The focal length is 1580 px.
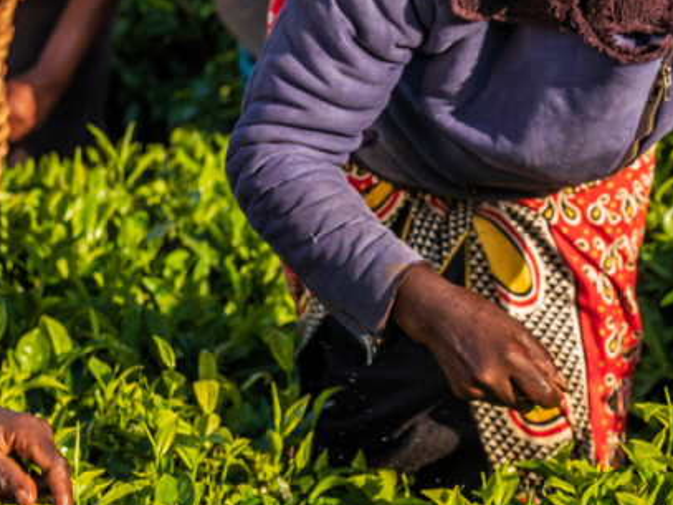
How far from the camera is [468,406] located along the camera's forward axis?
2470 mm

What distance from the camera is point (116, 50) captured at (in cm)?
501

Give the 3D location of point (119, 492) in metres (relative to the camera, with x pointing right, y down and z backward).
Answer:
(-0.29, 0.32, -2.08)

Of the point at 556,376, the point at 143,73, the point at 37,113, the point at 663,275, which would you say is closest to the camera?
the point at 556,376

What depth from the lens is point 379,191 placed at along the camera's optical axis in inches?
99.2

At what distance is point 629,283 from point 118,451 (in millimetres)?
857

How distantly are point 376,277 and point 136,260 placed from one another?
37.8 inches

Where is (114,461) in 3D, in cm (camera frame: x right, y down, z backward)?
(-33, 31, -235)

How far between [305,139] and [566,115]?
1.21ft

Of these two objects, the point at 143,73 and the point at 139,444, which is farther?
the point at 143,73

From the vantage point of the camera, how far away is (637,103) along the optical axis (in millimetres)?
2257

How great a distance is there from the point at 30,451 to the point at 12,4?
5.09 feet

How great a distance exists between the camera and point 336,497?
233 cm

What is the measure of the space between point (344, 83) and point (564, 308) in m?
0.58

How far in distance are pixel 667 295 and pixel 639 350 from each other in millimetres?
168

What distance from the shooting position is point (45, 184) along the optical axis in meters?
3.43

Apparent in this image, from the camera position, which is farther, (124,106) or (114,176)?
(124,106)

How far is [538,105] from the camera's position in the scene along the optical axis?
2.23 metres

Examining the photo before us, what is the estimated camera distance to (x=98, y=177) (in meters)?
3.33

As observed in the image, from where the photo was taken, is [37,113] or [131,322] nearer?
[131,322]

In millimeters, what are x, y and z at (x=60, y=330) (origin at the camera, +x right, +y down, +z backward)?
(-453, 129, -2573)

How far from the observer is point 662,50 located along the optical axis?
2.20 m

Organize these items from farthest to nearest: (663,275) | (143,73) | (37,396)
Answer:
(143,73) → (663,275) → (37,396)
